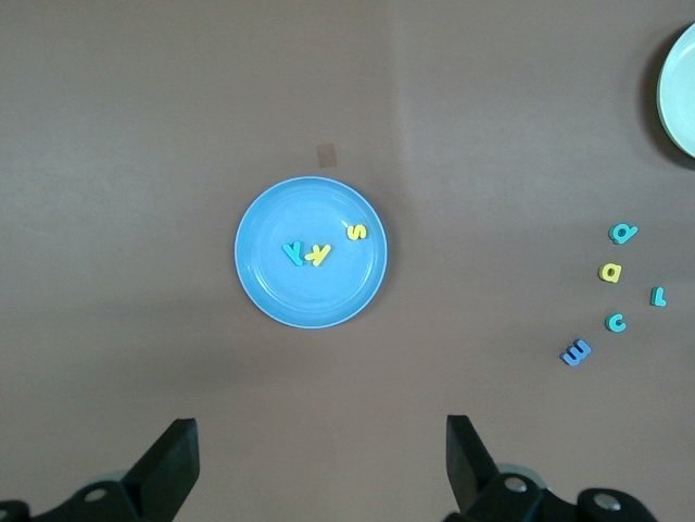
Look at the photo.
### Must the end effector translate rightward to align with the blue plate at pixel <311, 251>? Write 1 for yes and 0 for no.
0

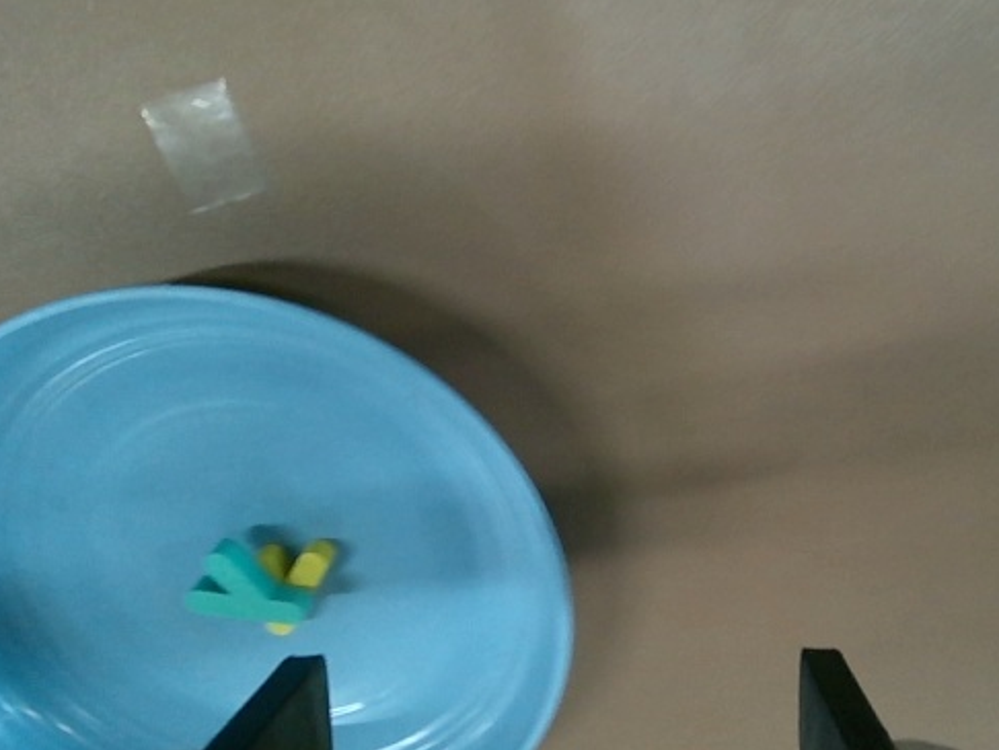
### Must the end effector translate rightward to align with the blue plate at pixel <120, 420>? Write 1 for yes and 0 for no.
0

